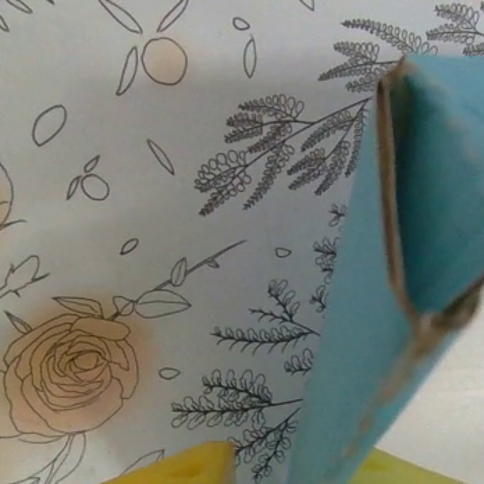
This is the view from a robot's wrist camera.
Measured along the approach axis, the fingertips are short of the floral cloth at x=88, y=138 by 34 mm.
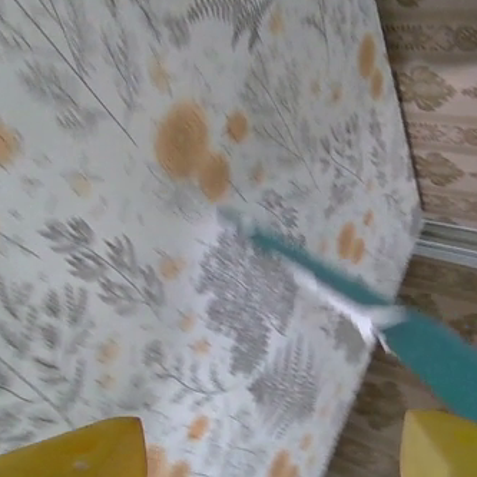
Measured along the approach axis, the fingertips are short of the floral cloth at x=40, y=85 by 183 mm.
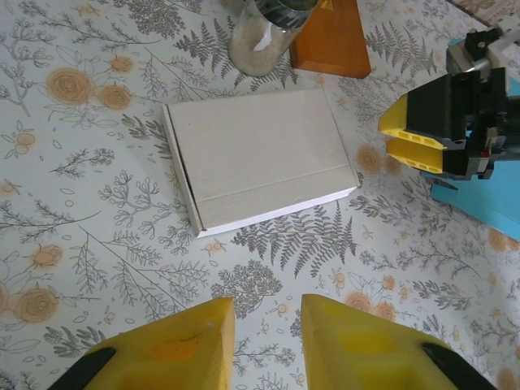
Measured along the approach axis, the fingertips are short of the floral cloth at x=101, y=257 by 160 mm.
